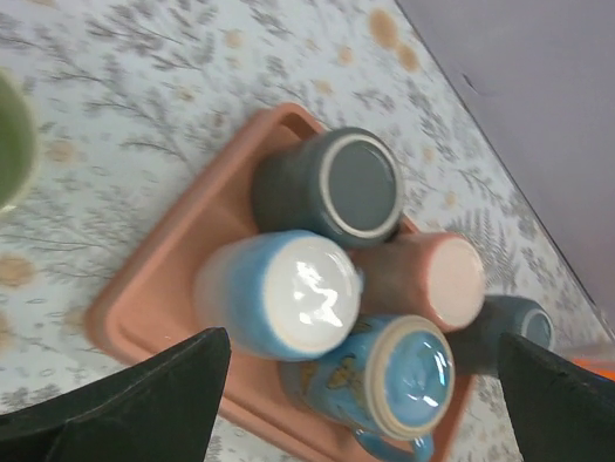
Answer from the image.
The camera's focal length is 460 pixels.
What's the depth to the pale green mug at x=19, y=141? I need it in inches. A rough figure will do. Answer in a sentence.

The depth is 9 in.

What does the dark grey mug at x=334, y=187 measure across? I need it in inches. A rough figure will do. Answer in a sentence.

That'd be about 3 in.

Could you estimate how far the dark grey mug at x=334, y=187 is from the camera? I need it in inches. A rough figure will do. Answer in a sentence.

The camera is 12 in from the dark grey mug at x=334, y=187.

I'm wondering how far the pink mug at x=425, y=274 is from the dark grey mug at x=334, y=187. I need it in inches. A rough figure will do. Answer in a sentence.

My estimate is 4 in.

